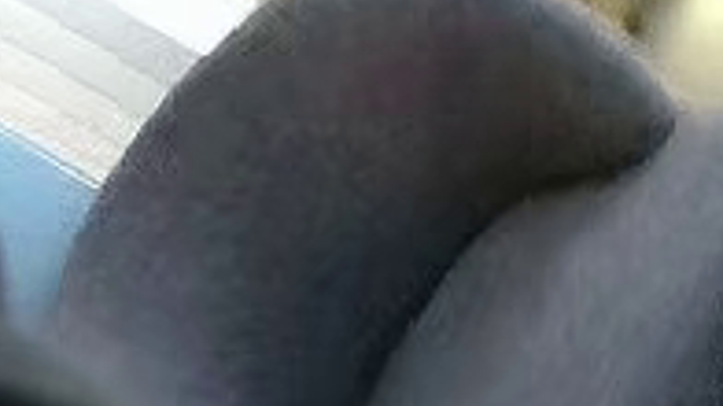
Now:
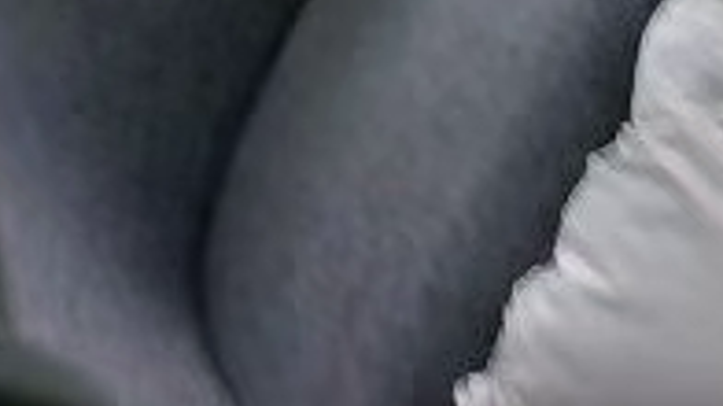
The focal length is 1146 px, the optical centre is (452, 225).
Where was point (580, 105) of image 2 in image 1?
[698, 380]
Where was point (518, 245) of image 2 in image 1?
out of view
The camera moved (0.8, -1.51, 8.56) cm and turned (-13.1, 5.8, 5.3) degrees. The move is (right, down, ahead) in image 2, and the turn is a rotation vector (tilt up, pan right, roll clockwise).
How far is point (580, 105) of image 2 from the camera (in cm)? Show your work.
Same point in image 1: (698, 380)
Lens distortion: small
Corrected for the turn = (698, 380) rotated by (13.1, -5.8, -5.3) degrees = (579, 99)
Shift in y = 99 - 105 = -6 px, too small to triangulate
Depth by eye: about 67.7 cm
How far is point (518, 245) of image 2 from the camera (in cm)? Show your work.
Same point in image 1: out of view, so can't triangulate
Depth by eye: about 67.6 cm
